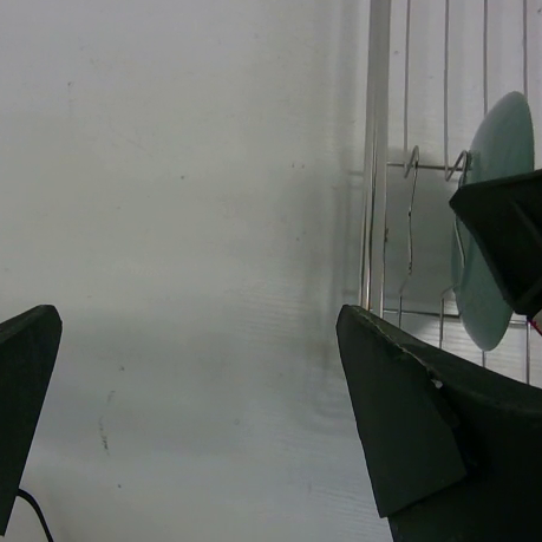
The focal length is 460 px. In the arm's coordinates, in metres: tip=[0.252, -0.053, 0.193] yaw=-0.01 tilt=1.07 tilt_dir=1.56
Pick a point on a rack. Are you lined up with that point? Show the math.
Rack: at (452, 28)
Spot straight below the gripper: (210, 335)
Error right in the image ≈ 0.199 m
Error up in the image ≈ 0.242 m
Image right, in the arm's axes = (cos(yaw), sin(yaw)) = (cos(-0.01), sin(-0.01)) = (1.000, -0.010)
Image up, in the arm's axes = (-sin(yaw), cos(yaw)) = (0.010, 1.000)
Move = error right × image right + error up × image up = 0.199 × (1.000, -0.010) + 0.242 × (0.010, 1.000) = (0.201, 0.240) m
Goal = tip + move = (0.252, -0.053) + (0.201, 0.240) = (0.453, 0.187) m
Length of the move = √(0.201² + 0.240²) = 0.313 m
Lined up (within 0.02 m)? 0.313 ≥ 0.02, so no
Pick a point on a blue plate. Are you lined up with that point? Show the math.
Blue plate: at (502, 151)
Spot straight below the gripper: (210, 335)
Error right in the image ≈ 0.140 m
Error up in the image ≈ 0.077 m
Image right, in the arm's axes = (cos(yaw), sin(yaw)) = (cos(-0.01), sin(-0.01)) = (1.000, -0.010)
Image up, in the arm's axes = (-sin(yaw), cos(yaw)) = (0.010, 1.000)
Move = error right × image right + error up × image up = 0.140 × (1.000, -0.010) + 0.077 × (0.010, 1.000) = (0.141, 0.076) m
Goal = tip + move = (0.252, -0.053) + (0.141, 0.076) = (0.393, 0.023) m
Length of the move = √(0.141² + 0.076²) = 0.160 m
Lined up (within 0.02 m)? 0.160 ≥ 0.02, so no
